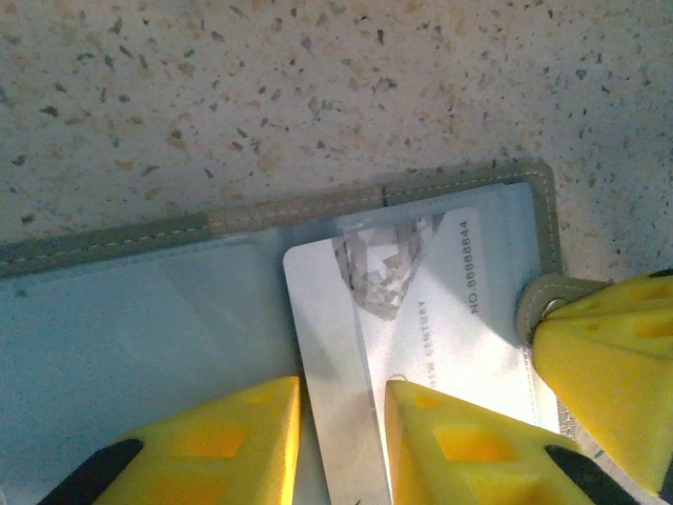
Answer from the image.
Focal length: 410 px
Input: Retreating from the card holder at pixel <137, 326>: gripper down or up in the image?
Output: down
Input: To place the card holder at pixel <137, 326> at the credit card at pixel <421, 305>, which direction across the image would it travel, left or right?
Output: right
